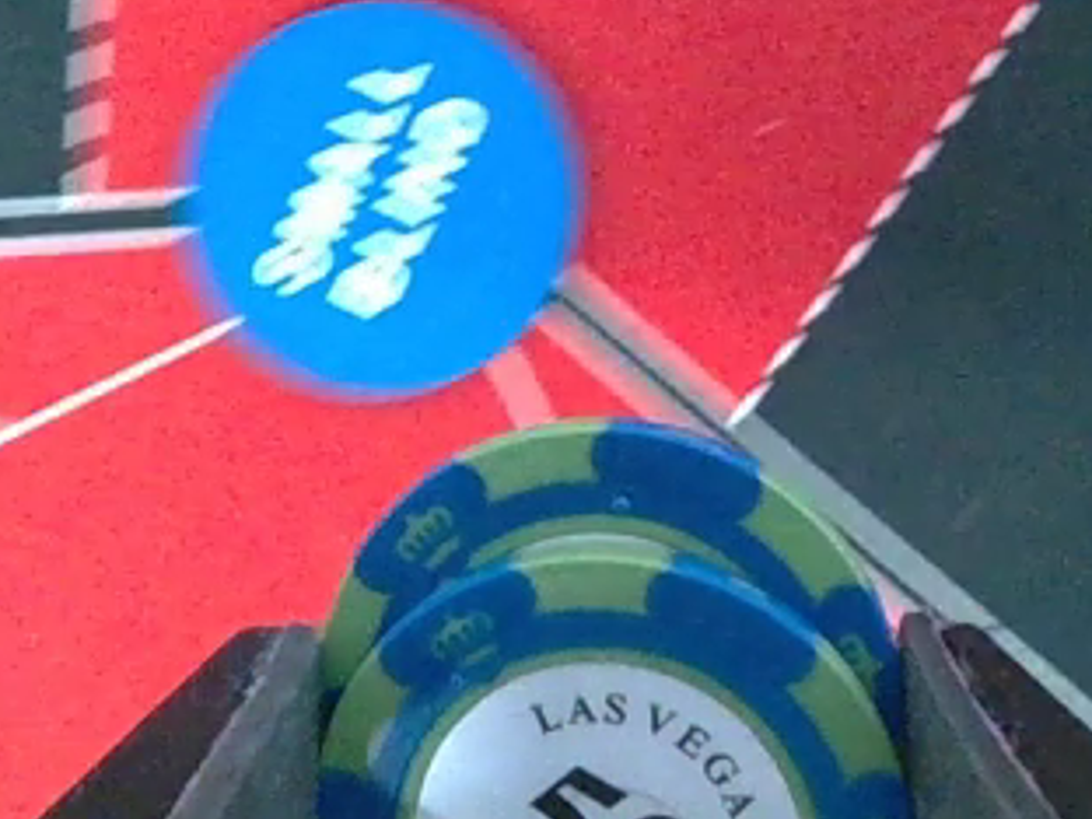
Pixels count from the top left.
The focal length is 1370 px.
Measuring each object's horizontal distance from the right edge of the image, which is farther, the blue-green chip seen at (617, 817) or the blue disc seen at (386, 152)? The blue disc
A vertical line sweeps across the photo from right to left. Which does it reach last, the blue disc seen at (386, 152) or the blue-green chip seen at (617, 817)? The blue disc
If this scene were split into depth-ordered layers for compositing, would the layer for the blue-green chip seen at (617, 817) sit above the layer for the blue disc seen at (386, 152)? Yes
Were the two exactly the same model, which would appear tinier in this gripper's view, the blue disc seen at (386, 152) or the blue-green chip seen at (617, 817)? The blue disc
